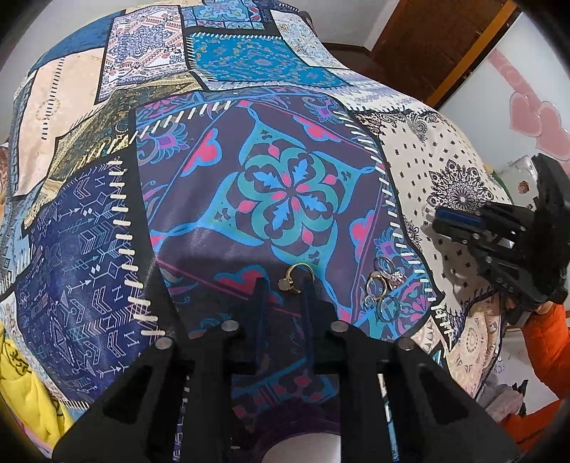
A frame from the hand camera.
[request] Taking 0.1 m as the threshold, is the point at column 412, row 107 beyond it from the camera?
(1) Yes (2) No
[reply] 1
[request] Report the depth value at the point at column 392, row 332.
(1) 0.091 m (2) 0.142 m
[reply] 2
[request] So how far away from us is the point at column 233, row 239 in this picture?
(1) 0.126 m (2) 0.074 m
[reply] 1
